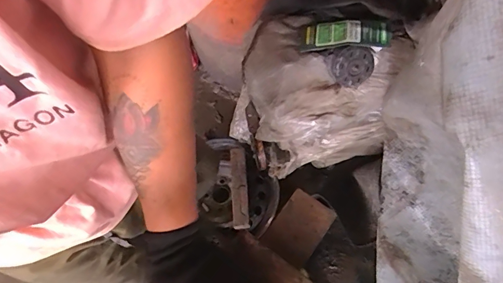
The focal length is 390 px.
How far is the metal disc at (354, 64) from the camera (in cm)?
91.7
